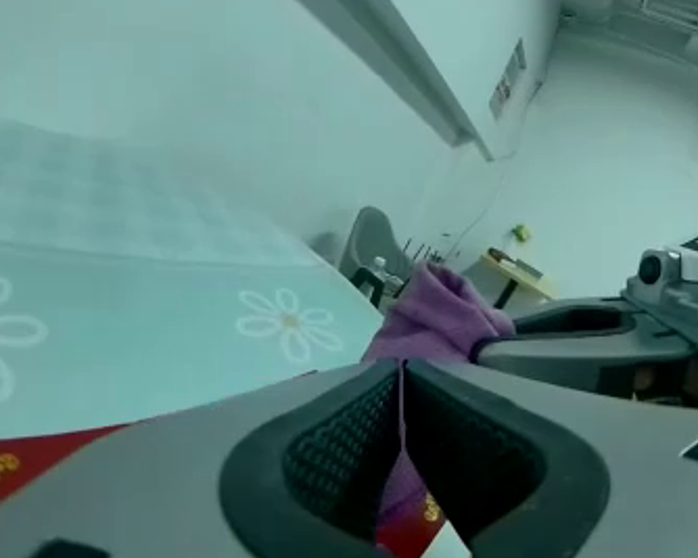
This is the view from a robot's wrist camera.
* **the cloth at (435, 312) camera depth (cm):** 15.6
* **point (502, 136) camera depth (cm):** 212.7
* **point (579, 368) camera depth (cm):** 11.8
